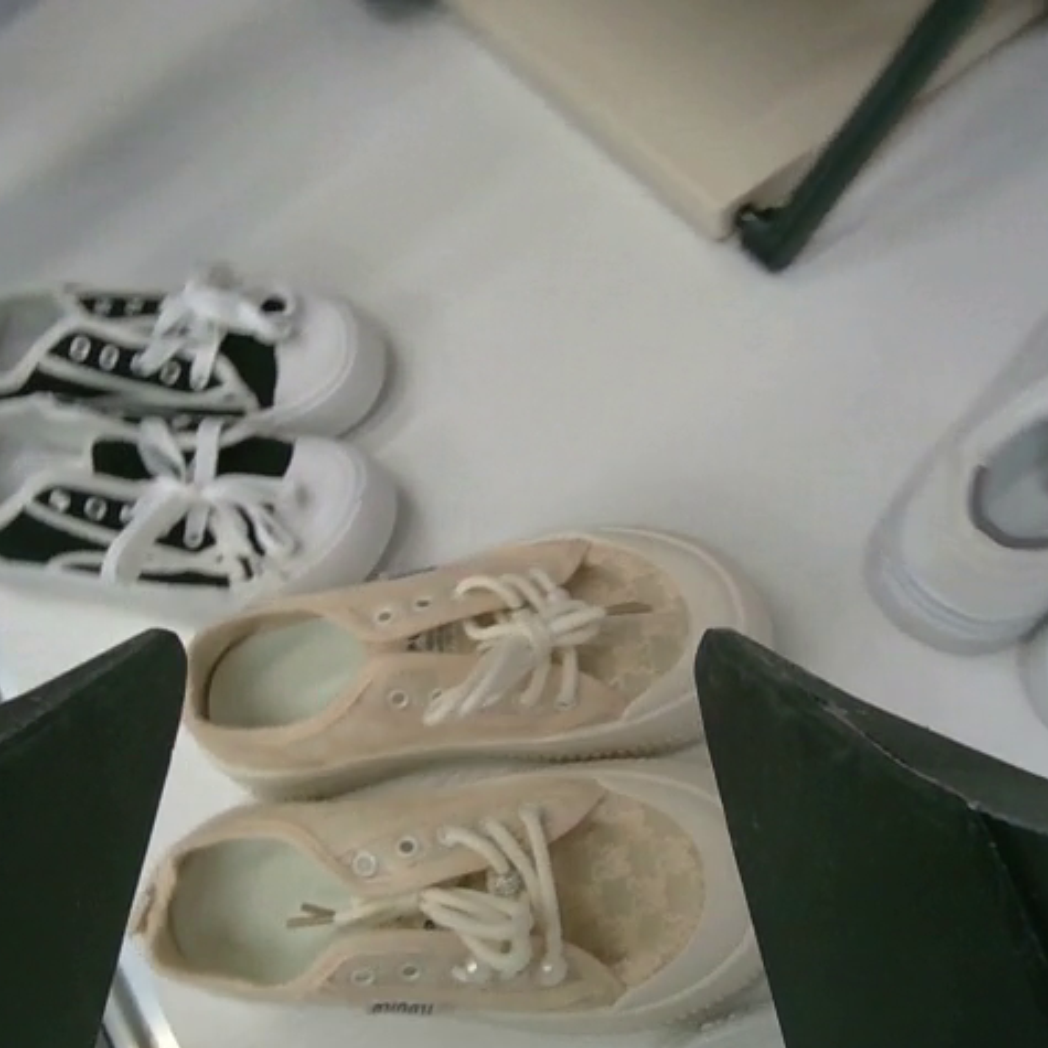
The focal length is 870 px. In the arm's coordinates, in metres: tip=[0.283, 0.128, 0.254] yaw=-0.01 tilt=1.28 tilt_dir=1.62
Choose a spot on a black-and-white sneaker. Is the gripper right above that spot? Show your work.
Black-and-white sneaker: at (279, 358)
Going straight down, the gripper lands at: (543, 787)
Offset right in the image: about -0.126 m
Offset up in the image: about 0.213 m
Image right, in the arm's axes = (cos(yaw), sin(yaw)) = (cos(-0.01), sin(-0.01)) = (1.000, -0.010)
Image up, in the arm's axes = (-sin(yaw), cos(yaw)) = (0.010, 1.000)
Move = offset right * image right + offset up * image up = -0.126 * (1.000, -0.010) + 0.213 * (0.010, 1.000) = (-0.124, 0.214) m
New position = tip + move = (0.283, 0.128) + (-0.124, 0.214) = (0.159, 0.342) m
Distance to move = sqrt((-0.124)^2 + 0.214^2) = 0.247 m
Lined up (within 0.02 m)? 0.247 >= 0.02, so no
